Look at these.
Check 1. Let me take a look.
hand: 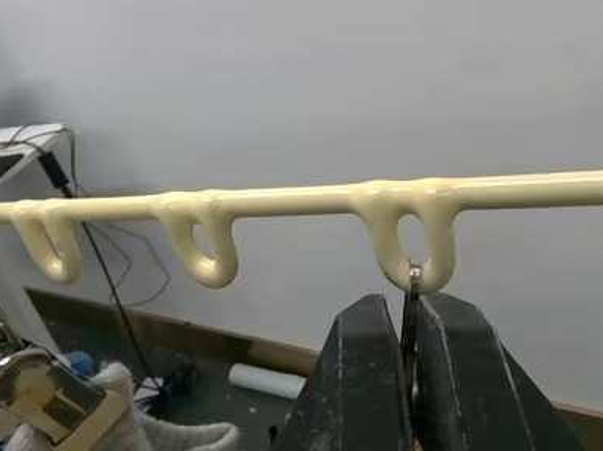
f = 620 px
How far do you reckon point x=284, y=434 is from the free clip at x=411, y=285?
Approx. 4.1 cm
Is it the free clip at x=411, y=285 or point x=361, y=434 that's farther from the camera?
The free clip at x=411, y=285
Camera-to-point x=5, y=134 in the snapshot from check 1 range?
Approx. 104.9 cm
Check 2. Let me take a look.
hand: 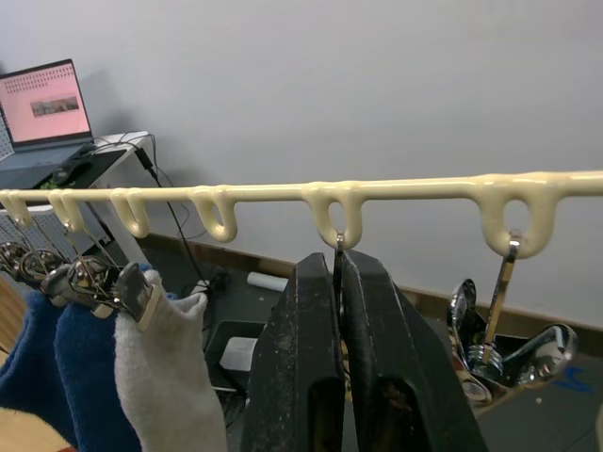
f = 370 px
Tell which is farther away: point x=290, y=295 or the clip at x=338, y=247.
The clip at x=338, y=247
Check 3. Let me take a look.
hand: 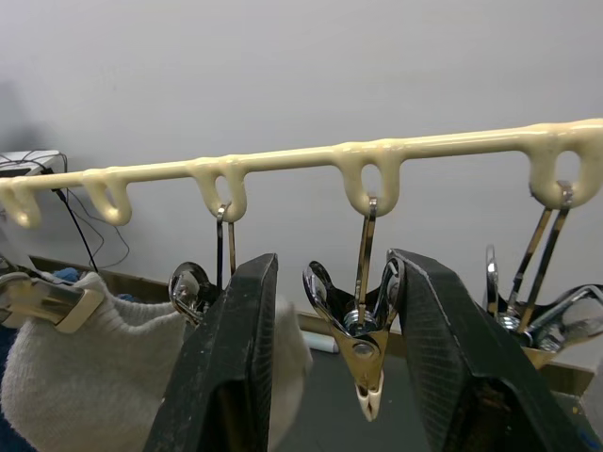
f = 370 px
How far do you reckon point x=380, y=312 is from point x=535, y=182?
Approx. 6.2 cm
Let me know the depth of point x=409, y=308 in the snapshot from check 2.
Approx. 7.3 cm
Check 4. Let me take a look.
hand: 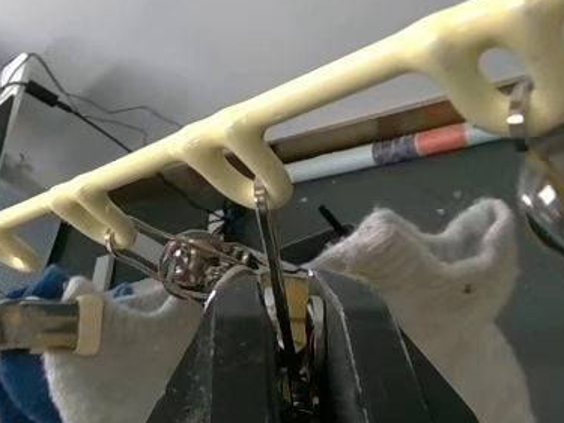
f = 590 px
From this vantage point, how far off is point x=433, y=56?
Approx. 8.3 cm
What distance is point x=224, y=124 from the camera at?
Approx. 9.8 cm
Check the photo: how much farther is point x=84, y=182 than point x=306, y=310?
Approx. 2.6 cm
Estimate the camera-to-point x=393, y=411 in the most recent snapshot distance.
Approx. 6.6 cm
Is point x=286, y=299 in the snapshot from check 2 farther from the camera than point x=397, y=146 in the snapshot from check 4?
No
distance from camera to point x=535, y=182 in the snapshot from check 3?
Approx. 11.1 cm
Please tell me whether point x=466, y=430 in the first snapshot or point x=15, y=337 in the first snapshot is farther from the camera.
Point x=15, y=337 in the first snapshot
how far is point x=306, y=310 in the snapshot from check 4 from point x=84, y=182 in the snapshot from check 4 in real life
Approx. 5.6 cm
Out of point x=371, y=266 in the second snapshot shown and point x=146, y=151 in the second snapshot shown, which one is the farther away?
Point x=146, y=151 in the second snapshot shown
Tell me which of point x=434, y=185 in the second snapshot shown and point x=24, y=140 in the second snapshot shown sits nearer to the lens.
Point x=434, y=185 in the second snapshot shown
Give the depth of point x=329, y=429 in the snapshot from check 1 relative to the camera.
Approx. 6.6 cm
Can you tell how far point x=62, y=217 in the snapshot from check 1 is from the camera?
Approx. 14.1 cm
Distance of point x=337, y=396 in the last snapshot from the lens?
Approx. 7.5 cm
